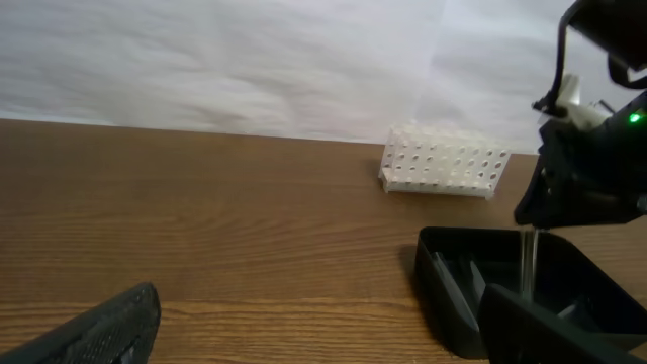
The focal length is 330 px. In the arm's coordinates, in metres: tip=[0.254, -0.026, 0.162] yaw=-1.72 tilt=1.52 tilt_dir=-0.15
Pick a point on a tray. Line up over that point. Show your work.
Tray: at (444, 283)
Spot straight below the gripper: below the picture
Gap right in the picture ~ 0.128 m
Gap up in the picture ~ 0.152 m
Picture right, in the arm's axes = (cos(yaw), sin(yaw)) = (cos(-1.72), sin(-1.72)) = (-0.149, -0.989)
Picture up, in the arm's axes = (-sin(yaw), cos(yaw)) = (0.989, -0.149)
Move = gap right * picture right + gap up * picture up = 0.128 * (-0.149, -0.989) + 0.152 * (0.989, -0.149) = (0.131, -0.149) m
Target = tip + move = (0.254, -0.026) + (0.131, -0.149) = (0.385, -0.175) m
Length of the move = sqrt(0.131**2 + (-0.149)**2) = 0.198 m
Lined up before the move (within 0.02 m)? 0.198 >= 0.02, so no
